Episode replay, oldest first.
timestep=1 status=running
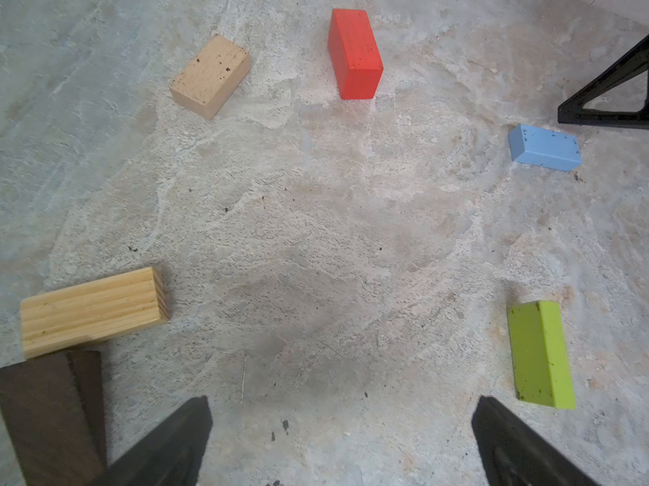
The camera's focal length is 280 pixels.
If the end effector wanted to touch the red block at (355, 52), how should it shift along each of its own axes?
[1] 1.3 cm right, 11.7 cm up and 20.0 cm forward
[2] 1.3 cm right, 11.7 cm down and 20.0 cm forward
1
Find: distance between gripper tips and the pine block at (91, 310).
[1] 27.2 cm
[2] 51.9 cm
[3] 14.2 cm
3
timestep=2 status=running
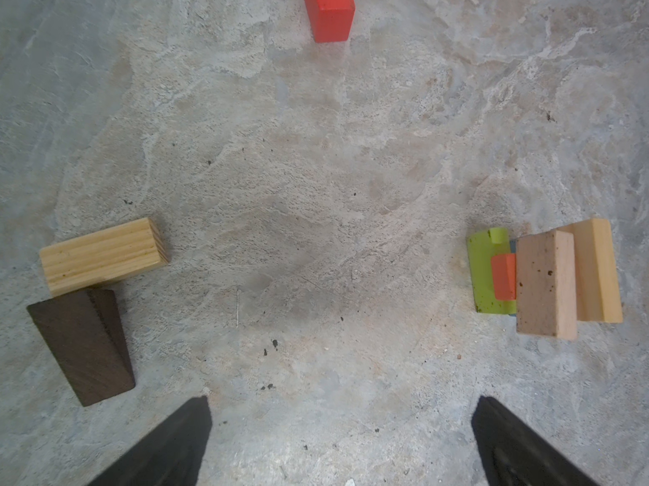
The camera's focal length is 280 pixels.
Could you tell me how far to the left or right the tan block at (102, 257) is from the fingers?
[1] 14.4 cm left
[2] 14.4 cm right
1
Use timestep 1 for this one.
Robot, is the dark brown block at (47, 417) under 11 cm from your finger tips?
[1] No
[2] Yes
1
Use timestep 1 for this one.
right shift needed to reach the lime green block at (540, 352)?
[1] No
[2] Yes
2
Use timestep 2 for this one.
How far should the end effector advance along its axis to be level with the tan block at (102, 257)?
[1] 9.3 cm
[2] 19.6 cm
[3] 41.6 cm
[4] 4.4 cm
1
